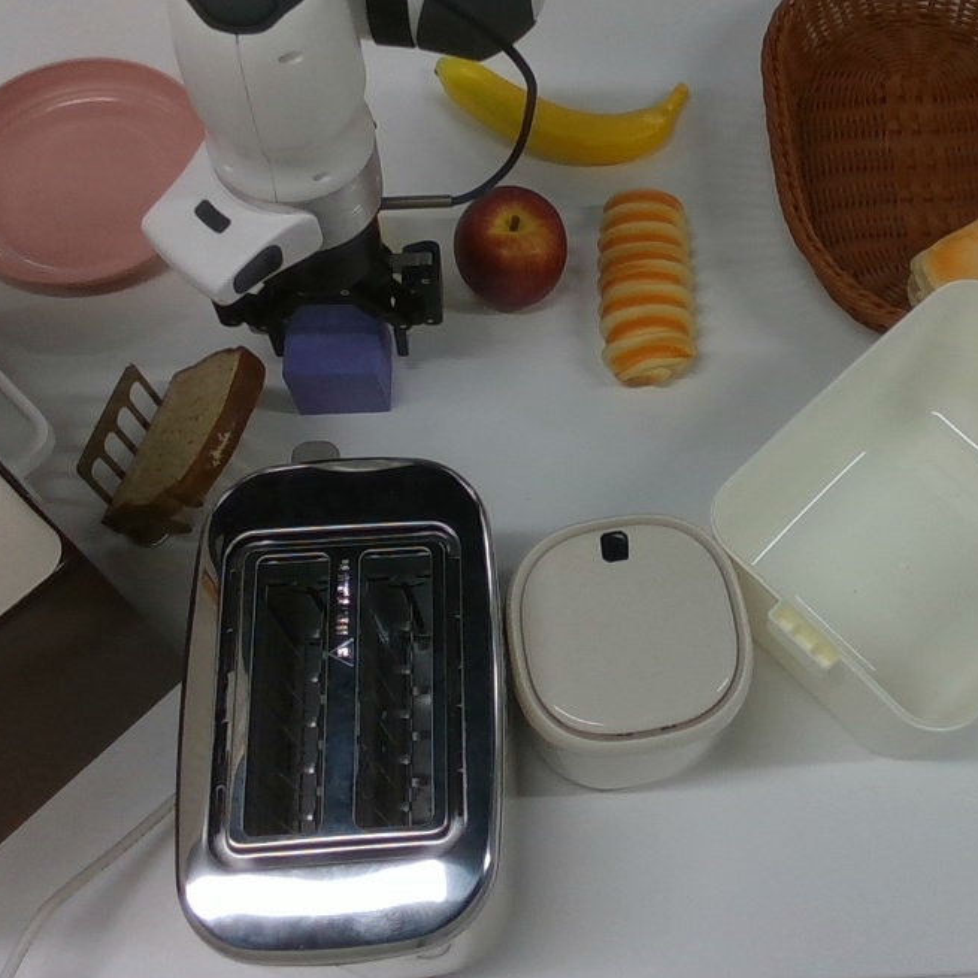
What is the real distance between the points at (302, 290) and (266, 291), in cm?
8.0
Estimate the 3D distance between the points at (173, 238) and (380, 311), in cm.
16.4
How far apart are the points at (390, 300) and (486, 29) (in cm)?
22.2
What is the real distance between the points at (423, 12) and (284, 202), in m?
0.120
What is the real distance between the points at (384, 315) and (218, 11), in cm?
28.2
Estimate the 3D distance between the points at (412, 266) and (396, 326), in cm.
6.2
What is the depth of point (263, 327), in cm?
86.0
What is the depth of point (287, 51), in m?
0.596
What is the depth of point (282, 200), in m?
0.687
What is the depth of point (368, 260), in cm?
78.1
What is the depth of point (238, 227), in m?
0.694
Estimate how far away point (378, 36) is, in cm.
69.9
